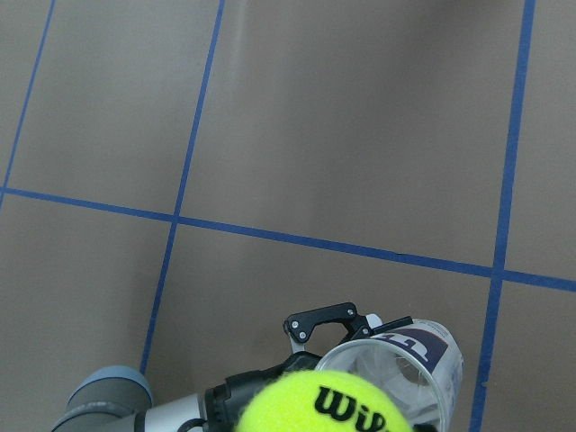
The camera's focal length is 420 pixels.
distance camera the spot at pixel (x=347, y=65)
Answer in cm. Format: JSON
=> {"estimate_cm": 50.0}
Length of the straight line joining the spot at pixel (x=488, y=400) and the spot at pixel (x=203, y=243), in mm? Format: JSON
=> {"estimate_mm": 364}
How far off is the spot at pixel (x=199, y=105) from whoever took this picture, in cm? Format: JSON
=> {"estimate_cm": 58.7}
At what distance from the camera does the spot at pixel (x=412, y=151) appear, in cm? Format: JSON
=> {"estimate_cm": 45.1}
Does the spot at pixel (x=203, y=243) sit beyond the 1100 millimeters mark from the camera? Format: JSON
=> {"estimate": false}
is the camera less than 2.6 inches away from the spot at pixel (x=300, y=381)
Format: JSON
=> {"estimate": false}
